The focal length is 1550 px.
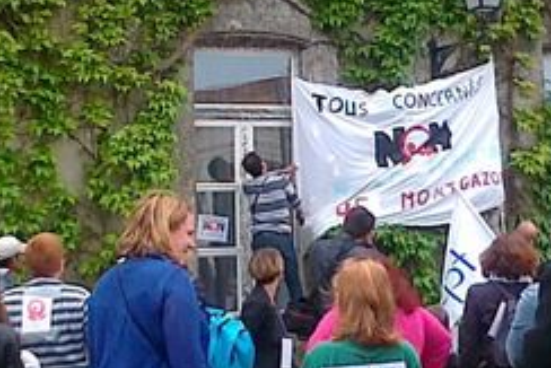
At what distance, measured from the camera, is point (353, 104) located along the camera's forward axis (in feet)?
47.3

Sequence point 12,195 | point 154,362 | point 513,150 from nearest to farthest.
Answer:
point 154,362
point 12,195
point 513,150

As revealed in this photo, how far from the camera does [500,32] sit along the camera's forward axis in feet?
51.0

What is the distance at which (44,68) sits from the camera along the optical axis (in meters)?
13.3

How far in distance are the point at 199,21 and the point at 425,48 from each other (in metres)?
2.46

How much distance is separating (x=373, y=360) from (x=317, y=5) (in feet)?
29.4

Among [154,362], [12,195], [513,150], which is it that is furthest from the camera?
[513,150]

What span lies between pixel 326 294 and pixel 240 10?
4660 mm

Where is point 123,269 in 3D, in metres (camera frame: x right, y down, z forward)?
(-0.61, 0.34, 6.16)

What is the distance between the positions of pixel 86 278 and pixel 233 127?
7.00 ft

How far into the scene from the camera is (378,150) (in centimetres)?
1438

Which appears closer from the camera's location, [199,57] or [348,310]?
[348,310]

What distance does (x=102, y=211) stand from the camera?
13550 mm

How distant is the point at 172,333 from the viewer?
233 inches

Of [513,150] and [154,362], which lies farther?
[513,150]

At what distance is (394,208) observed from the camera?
46.8ft

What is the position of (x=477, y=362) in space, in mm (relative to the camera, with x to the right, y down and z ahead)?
(1093, 968, 8510)

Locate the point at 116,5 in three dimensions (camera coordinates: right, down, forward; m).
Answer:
(-1.40, -1.57, 13.59)

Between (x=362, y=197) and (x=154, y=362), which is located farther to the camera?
(x=362, y=197)

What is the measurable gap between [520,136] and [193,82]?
360cm

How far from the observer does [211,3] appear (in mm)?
14079

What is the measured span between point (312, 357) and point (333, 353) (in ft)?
0.31

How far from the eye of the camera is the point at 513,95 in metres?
15.8
